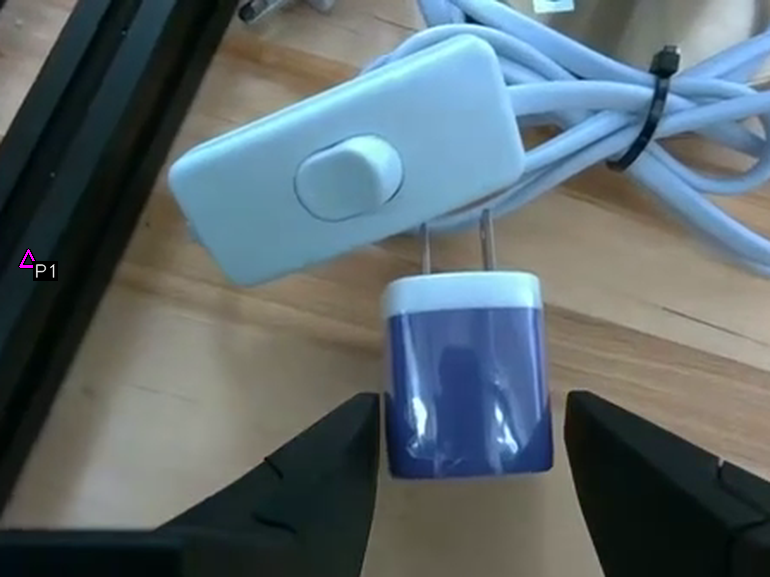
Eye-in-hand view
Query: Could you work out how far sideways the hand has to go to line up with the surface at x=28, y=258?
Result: 3.4 in left
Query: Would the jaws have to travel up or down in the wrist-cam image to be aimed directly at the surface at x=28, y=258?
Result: up
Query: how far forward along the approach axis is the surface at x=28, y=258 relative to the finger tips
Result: 0.2 in
